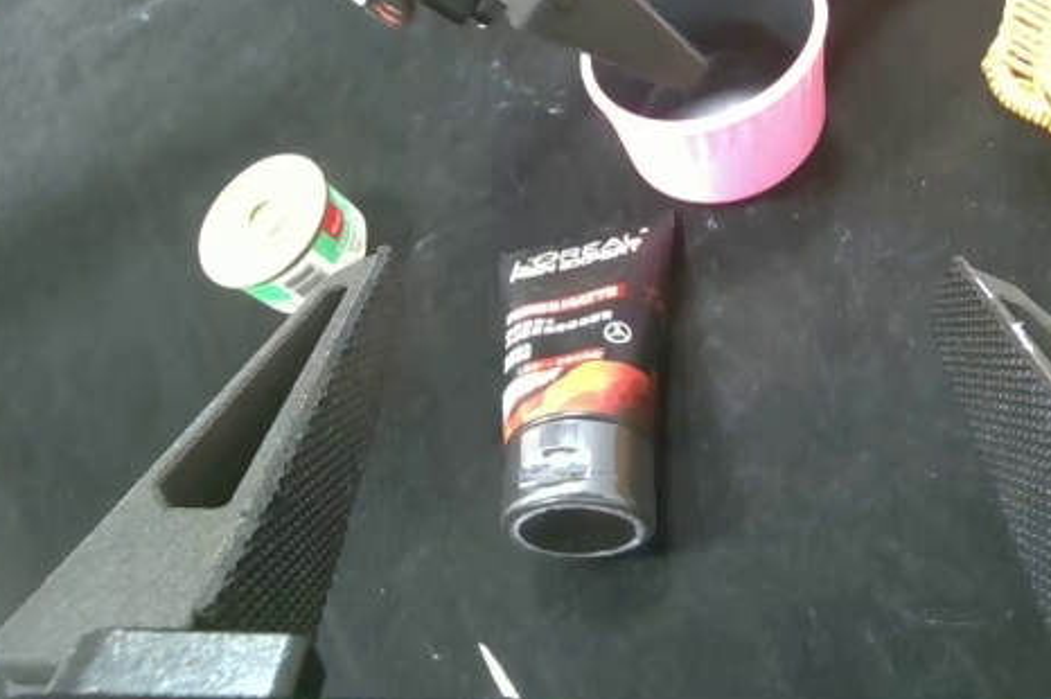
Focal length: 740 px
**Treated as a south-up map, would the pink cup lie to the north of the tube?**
No.

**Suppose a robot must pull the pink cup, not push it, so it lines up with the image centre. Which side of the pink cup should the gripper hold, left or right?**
Left.

